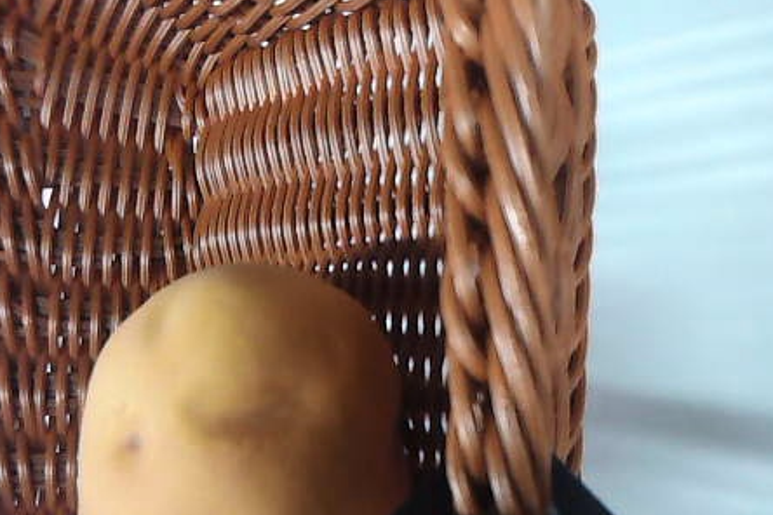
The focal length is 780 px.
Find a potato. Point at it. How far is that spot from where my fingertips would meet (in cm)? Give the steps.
Where the fingertips would meet: pixel (500, 469), depth: about 13.4 cm
Potato: pixel (237, 441), depth: about 14.1 cm
Ahead = object depth - fingertip depth = 14.1 - 13.4 = 0.7 cm
Right of the fingertips: about -4.7 cm
Down from the fingertips: about -0.4 cm
Straight-line distance = sqrt(ahead^2 + right^2 + down^2) = sqrt(0.7^2 + (-4.7)^2 + (-0.4)^2) = 4.8 cm
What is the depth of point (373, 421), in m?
0.16
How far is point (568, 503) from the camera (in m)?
0.11
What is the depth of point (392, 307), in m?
0.20
